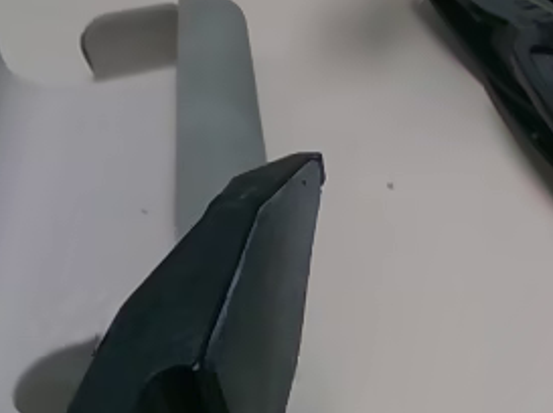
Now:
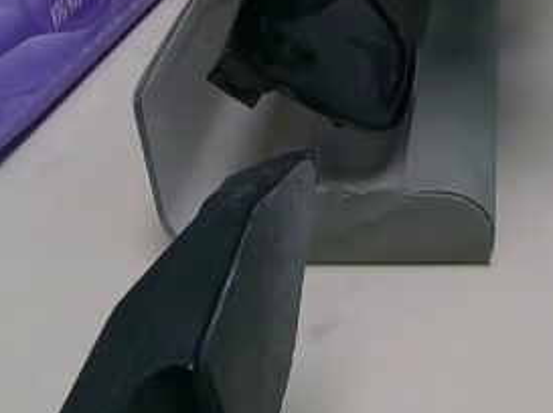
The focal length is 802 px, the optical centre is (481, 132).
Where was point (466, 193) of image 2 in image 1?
hidden
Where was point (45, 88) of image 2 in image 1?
out of view
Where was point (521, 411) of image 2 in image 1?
out of view
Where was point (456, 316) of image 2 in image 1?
out of view
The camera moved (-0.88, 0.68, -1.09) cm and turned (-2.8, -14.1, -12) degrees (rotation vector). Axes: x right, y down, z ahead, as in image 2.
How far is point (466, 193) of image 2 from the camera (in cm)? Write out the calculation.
Same point in image 1: hidden, so can't triangulate
Depth by eye ≈ 19.5 cm
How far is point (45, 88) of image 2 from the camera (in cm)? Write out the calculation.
Same point in image 1: out of view, so can't triangulate
Depth by eye ≈ 25.9 cm
